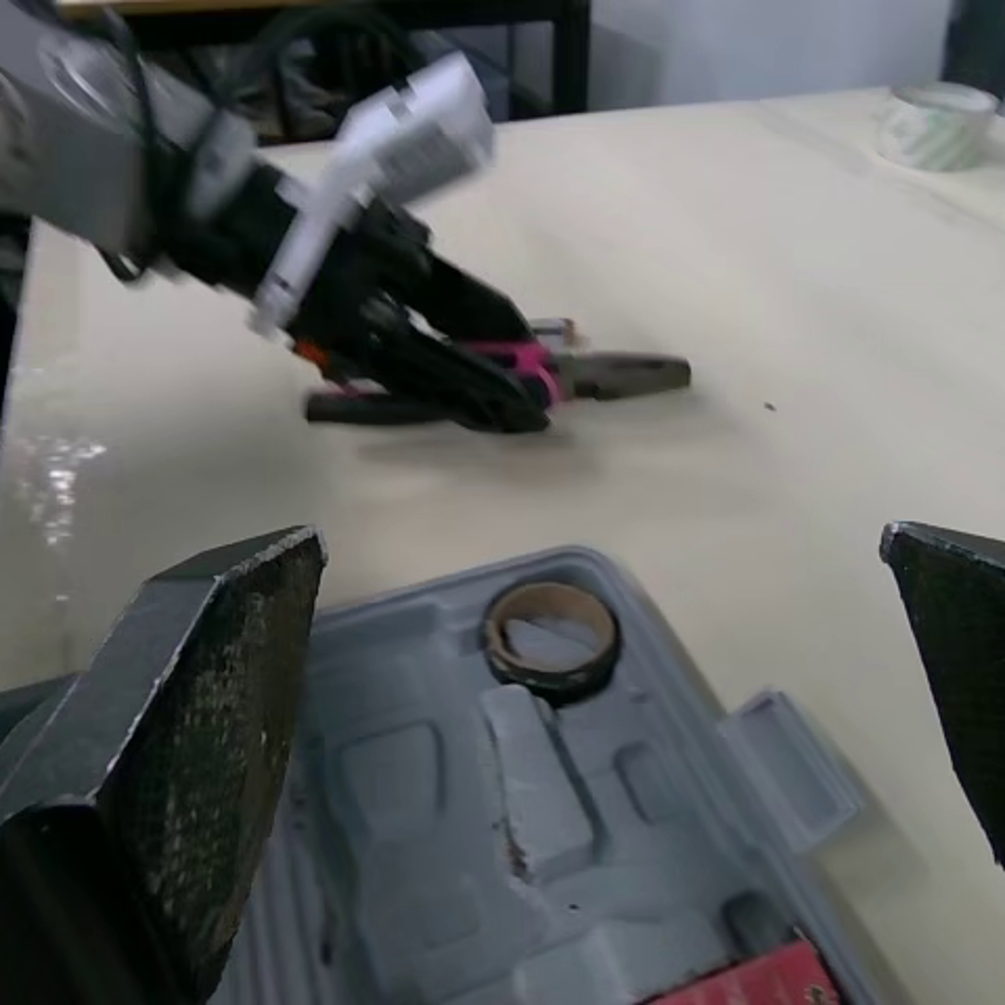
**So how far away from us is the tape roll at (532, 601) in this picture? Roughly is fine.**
27 centimeters

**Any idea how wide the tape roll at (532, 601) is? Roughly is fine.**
4 centimeters

